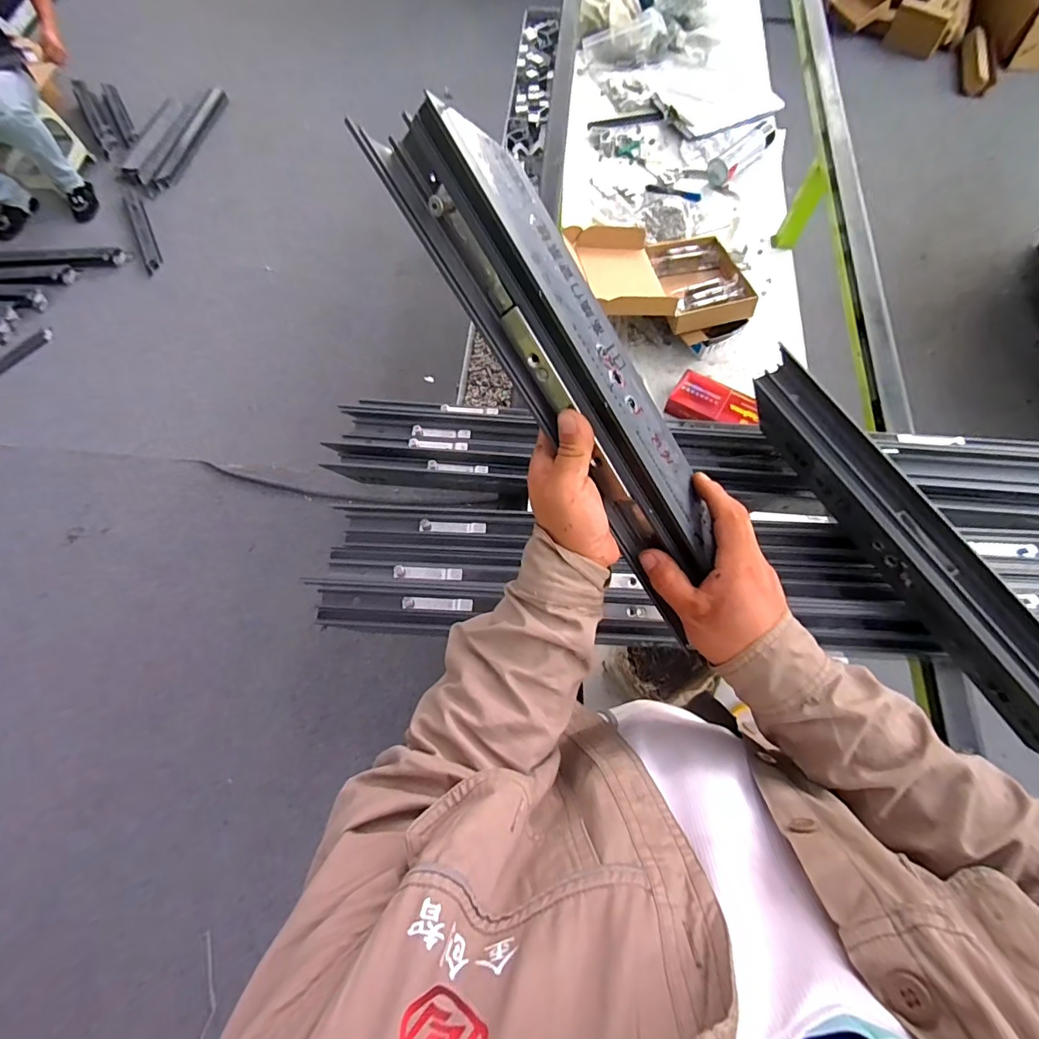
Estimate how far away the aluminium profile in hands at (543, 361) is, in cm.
36.0
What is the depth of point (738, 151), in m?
1.253
